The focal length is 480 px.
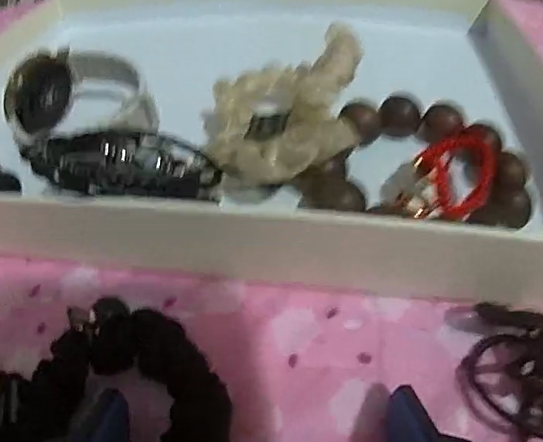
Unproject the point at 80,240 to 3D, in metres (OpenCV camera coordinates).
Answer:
(-0.064, 0.006, 0.152)

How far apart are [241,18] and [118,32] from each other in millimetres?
91

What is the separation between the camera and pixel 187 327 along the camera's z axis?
0.471 ft

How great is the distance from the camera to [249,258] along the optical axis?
0.15 m

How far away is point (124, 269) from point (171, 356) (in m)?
0.05

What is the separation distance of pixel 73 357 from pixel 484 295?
0.13 m

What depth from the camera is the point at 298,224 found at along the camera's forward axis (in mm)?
132

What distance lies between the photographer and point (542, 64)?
202mm

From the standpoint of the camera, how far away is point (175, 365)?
11.9 cm

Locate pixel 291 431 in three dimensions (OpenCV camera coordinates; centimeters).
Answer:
(0.6, 5.6, 11.8)

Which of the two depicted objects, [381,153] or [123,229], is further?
[381,153]

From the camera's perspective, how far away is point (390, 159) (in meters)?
0.20

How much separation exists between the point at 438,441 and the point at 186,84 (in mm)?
222

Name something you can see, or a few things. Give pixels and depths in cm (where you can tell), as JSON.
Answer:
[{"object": "wooden bead bracelet", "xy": [447, 146]}, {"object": "black scrunchie", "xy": [130, 402]}, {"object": "cream scrunchie", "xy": [292, 107], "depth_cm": 18.0}, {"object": "watch", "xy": [76, 92]}, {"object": "white tray", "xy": [238, 243], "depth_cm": 14.1}]

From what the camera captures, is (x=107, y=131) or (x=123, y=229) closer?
(x=123, y=229)

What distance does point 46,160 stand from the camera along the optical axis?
16.2 centimetres

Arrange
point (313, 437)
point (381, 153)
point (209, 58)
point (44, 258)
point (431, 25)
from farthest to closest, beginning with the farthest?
1. point (431, 25)
2. point (209, 58)
3. point (381, 153)
4. point (44, 258)
5. point (313, 437)

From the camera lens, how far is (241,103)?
0.19m
